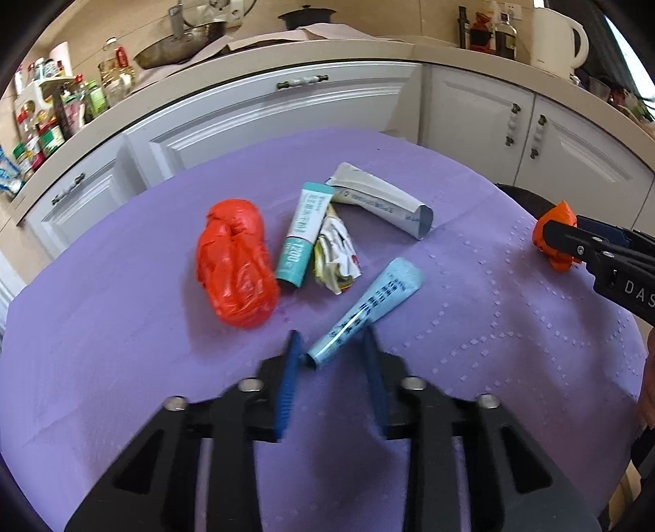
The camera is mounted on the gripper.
Seen from the camera, of the big red bag at pixel [235, 264] and the purple desk at pixel [122, 287] the further one is the purple desk.
The crumpled wrapper at pixel [335, 258] is roughly 2.5 centimetres across.
When the white tube at pixel [382, 203] and the crumpled wrapper at pixel [335, 258] are compared by distance to the camera, the closer is the crumpled wrapper.
Of the teal box at pixel [304, 233] and the light blue tube at pixel [368, 303], the shallower in depth is the light blue tube.
